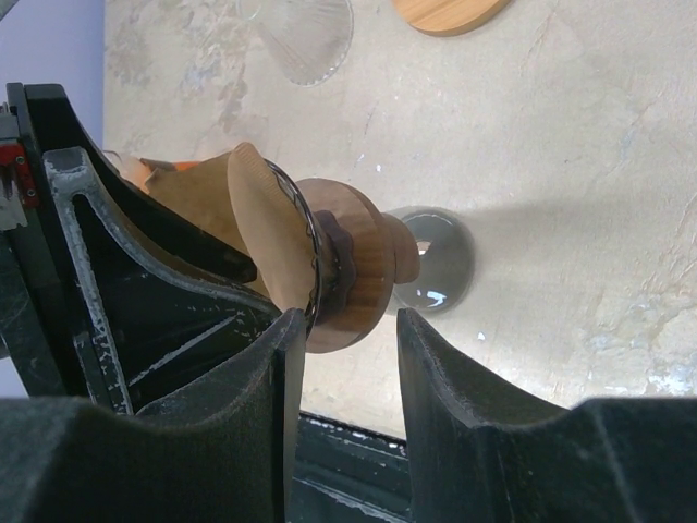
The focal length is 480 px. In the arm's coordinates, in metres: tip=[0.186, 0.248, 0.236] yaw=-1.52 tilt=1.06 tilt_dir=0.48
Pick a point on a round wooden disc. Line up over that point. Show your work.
Round wooden disc: at (328, 195)
Going straight down, the gripper lands at: (547, 295)
Gap right in the image ≈ -0.072 m
Gap up in the image ≈ 0.057 m
Image right, in the arm's axes = (cos(yaw), sin(yaw)) = (cos(-1.52), sin(-1.52)) = (0.051, -0.999)
Image up, in the arm's axes = (-sin(yaw), cos(yaw)) = (0.999, 0.051)
Move = gap right × image right + gap up × image up = -0.072 × (0.051, -0.999) + 0.057 × (0.999, 0.051) = (0.053, 0.075) m
Target = tip + move = (0.186, 0.248) + (0.053, 0.075) = (0.239, 0.323) m
Distance to move = √(0.053² + 0.075²) = 0.092 m
Lined up before the move (within 0.02 m)? 0.092 ≥ 0.02, so no
